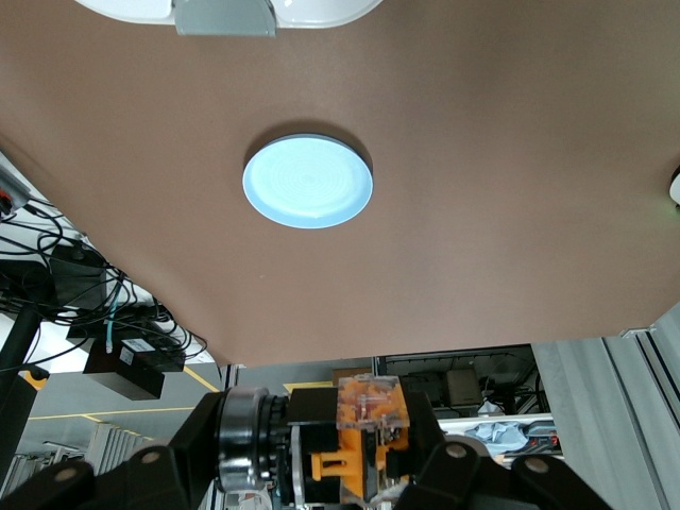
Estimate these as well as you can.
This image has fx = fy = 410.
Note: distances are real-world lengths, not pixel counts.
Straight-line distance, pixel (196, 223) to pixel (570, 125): 22.8 inches.
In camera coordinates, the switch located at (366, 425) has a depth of 5.0 inches.
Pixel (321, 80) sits 18.8 inches from the camera.
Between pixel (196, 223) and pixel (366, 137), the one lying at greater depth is pixel (196, 223).
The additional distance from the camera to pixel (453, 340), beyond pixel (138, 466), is 40.8 inches.
